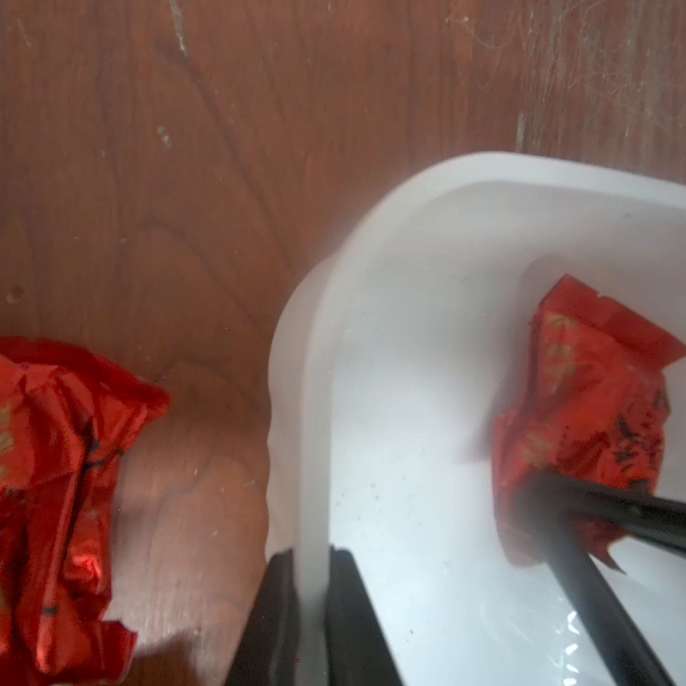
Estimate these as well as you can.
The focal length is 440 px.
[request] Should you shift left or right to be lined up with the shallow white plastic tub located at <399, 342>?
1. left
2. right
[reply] 2
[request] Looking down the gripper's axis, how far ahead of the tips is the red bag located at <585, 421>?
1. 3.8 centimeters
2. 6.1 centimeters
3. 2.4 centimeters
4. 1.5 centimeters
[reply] 2
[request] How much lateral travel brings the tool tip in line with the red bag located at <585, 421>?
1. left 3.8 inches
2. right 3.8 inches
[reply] 2
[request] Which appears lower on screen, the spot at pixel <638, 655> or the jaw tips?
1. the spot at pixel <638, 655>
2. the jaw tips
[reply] 1
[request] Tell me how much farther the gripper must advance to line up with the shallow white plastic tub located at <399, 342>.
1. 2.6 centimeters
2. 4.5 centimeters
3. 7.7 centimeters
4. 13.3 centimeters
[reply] 3
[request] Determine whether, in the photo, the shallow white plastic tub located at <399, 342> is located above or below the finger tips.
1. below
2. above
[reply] 2
